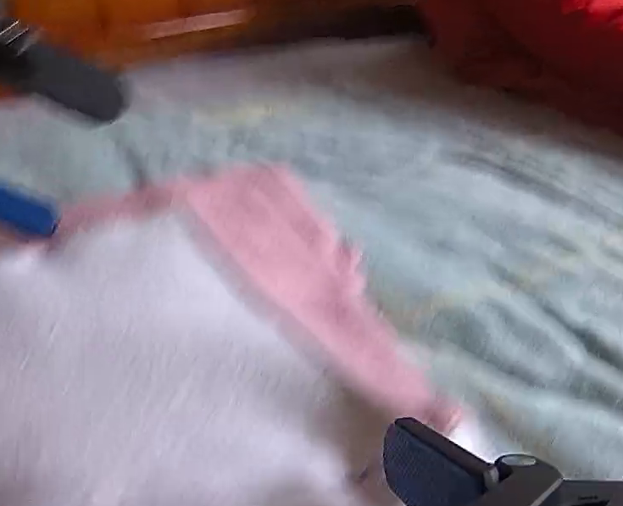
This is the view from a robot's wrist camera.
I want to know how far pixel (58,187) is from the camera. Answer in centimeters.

44.4 cm.

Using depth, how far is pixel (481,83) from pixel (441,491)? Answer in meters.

0.714 m.

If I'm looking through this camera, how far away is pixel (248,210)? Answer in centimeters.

29.8 cm.

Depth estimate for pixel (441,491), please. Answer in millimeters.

106 mm.

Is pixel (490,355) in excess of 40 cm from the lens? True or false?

False.

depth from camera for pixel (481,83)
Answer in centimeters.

74.8 cm.

